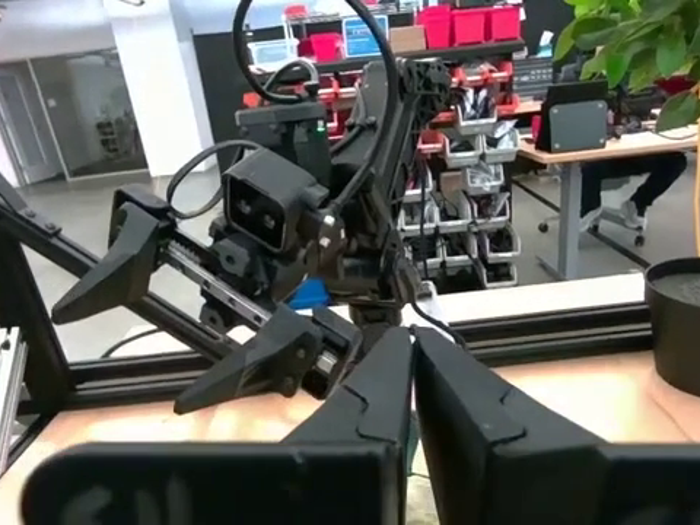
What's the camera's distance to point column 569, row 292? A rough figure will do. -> 24 inches
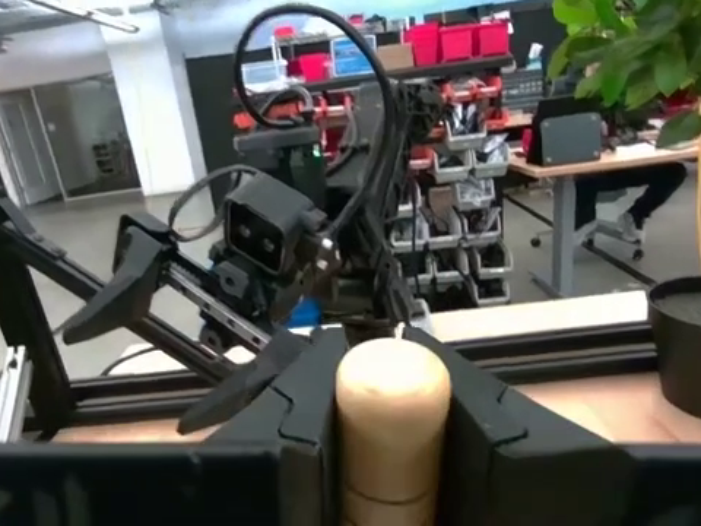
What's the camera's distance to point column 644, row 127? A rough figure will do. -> 91 inches
